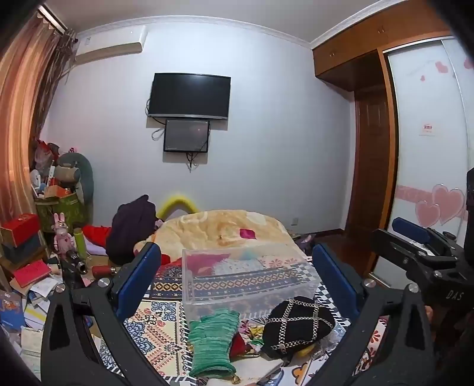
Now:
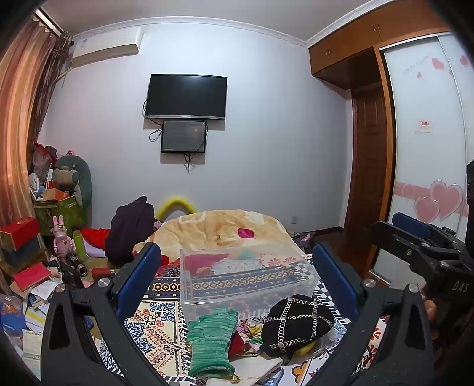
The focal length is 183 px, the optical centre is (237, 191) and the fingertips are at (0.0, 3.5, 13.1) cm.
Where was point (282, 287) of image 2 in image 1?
[283, 288]
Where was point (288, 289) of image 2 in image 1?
[289, 290]
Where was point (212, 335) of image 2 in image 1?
[214, 336]
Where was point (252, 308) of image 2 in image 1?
[253, 308]
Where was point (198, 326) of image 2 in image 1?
[200, 326]
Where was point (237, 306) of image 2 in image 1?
[238, 307]
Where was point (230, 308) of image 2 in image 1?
[232, 309]
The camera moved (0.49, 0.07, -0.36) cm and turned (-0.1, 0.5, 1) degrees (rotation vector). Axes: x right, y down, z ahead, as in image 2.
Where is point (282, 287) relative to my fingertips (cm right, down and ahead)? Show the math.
In image 1: (283, 288)
Lens distortion: too large to triangulate
Depth by eye: about 27.0 cm
Right of the camera: about 7.5 cm
Down from the camera: about 16.0 cm
From the fingertips = (right, down, depth) - fingertips = (7.5, 16.0, 27.0) - (0.0, 3.5, 13.1) = (7.5, 12.5, 13.9) cm
Would closing now pinch that exact spot? no
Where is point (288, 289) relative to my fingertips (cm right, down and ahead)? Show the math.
In image 1: (289, 290)
Lens distortion: too large to triangulate
Depth by eye: about 27.3 cm
Right of the camera: about 8.8 cm
Down from the camera: about 16.8 cm
From the fingertips = (right, down, depth) - fingertips = (8.8, 16.8, 27.3) - (0.0, 3.5, 13.1) = (8.8, 13.3, 14.2) cm
Would closing now pinch that exact spot? no
